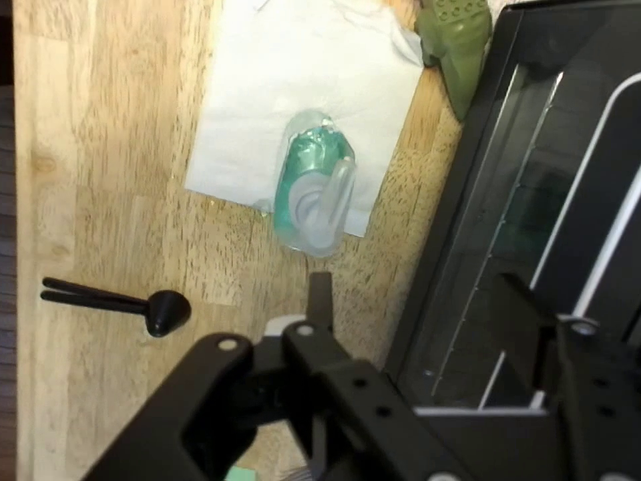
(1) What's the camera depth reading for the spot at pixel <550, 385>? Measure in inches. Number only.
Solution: 5.1
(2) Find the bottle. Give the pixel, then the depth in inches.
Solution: <310, 194>, 9.6 inches
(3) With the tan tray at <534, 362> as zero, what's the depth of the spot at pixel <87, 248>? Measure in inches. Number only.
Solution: not in this picture
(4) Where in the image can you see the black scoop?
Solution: <168, 310>
